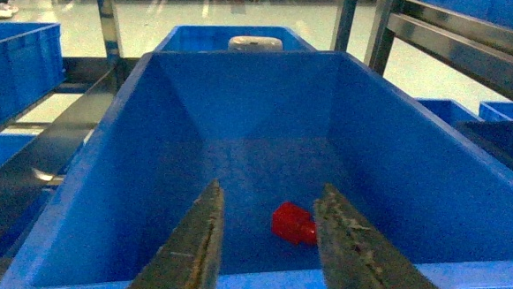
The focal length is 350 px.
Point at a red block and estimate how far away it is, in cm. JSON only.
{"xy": [294, 224], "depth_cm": 42.4}
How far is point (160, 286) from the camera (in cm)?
6.3
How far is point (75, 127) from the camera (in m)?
0.726
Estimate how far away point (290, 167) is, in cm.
59.7
